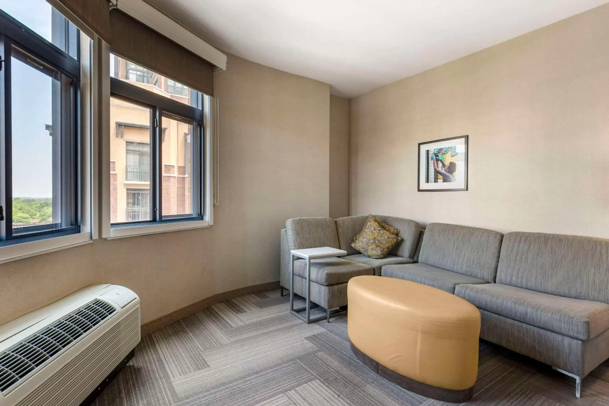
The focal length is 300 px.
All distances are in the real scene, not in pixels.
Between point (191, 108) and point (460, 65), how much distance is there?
309cm

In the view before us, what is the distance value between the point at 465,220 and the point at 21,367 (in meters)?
3.81

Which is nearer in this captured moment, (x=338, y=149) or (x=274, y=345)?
(x=274, y=345)

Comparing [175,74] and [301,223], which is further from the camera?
[301,223]

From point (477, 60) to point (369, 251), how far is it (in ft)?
8.10

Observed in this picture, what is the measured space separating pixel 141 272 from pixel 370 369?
2.00 m

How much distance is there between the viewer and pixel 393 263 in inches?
137

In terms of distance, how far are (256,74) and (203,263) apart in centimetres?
235

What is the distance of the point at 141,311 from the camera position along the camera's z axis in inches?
101

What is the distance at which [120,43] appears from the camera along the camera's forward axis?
2.29 metres

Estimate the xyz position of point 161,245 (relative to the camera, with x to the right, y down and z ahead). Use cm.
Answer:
(-132, 39, 275)

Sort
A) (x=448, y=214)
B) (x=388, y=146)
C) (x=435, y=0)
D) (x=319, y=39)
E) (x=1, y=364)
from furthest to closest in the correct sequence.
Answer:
(x=388, y=146) > (x=448, y=214) > (x=319, y=39) > (x=435, y=0) > (x=1, y=364)

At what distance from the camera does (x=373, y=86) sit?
449cm

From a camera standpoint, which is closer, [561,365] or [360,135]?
[561,365]

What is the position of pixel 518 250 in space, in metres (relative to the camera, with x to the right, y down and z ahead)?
(1.93, 0.43, 2.72)

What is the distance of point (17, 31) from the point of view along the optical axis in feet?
5.39

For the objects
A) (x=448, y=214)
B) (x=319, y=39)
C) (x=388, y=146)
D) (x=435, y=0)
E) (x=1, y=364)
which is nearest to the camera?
(x=1, y=364)

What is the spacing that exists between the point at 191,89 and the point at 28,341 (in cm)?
256

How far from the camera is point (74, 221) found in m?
2.11

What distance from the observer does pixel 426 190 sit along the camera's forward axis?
12.7 feet

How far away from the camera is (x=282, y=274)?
3.72 metres

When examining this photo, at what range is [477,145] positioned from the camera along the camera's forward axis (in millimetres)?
3375

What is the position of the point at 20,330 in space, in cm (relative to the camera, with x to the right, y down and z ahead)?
(-137, 61, 143)
